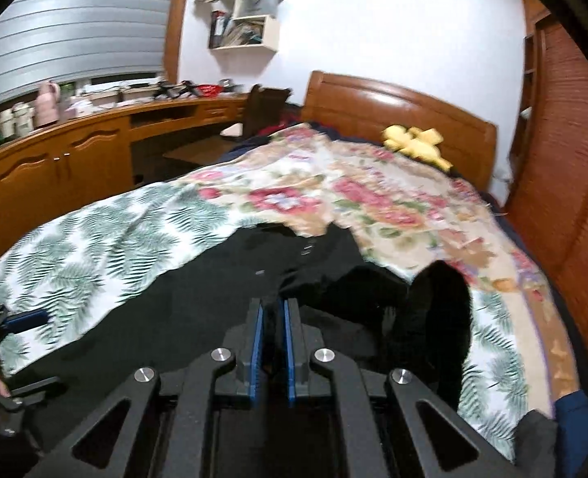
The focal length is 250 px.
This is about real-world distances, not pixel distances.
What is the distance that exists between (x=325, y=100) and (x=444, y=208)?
1.14 meters

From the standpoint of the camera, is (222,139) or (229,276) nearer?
(229,276)

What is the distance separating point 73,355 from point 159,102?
4.392 feet

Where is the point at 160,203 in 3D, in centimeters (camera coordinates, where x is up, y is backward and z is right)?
(9.2, -55.9, -33.3)

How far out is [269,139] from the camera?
1.26 metres

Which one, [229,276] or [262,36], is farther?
[262,36]

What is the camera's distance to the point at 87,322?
0.25 metres

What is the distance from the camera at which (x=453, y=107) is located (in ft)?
4.07

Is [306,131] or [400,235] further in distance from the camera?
[306,131]

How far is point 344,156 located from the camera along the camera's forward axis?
1226 millimetres

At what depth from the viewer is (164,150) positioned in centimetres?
125.2

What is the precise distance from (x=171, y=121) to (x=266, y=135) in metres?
0.54

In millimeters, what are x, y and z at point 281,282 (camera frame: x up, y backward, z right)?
(-70, -400, -20)

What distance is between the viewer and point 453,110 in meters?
1.25

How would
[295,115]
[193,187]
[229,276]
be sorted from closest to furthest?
1. [229,276]
2. [193,187]
3. [295,115]

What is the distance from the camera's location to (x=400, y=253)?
56.3 cm

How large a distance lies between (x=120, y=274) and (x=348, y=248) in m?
0.43

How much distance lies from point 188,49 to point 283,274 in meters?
1.89

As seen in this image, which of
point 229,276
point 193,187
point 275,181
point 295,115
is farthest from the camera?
point 295,115

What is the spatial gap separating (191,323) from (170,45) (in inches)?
73.44

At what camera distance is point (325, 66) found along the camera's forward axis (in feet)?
4.93

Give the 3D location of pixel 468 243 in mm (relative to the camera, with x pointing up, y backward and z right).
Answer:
(-11, -638, 544)

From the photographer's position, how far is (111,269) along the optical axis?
35.0 cm
